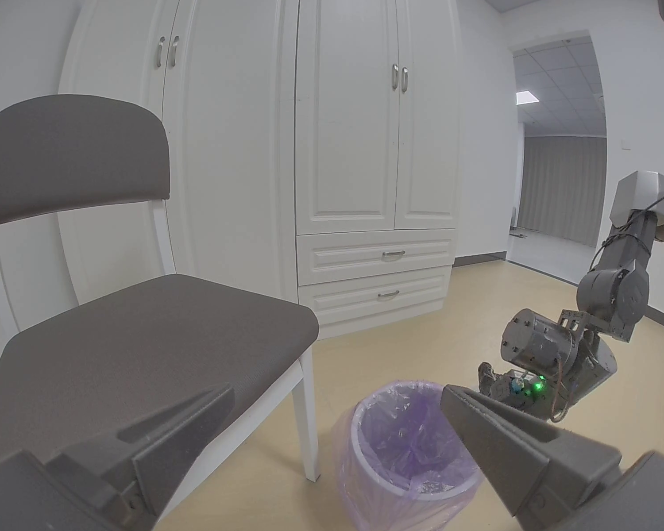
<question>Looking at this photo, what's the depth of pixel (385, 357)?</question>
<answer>82.4cm</answer>
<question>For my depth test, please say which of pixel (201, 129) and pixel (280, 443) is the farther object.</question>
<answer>pixel (201, 129)</answer>
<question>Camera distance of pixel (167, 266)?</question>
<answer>43.0cm</answer>
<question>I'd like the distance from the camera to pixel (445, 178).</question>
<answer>93.0cm</answer>
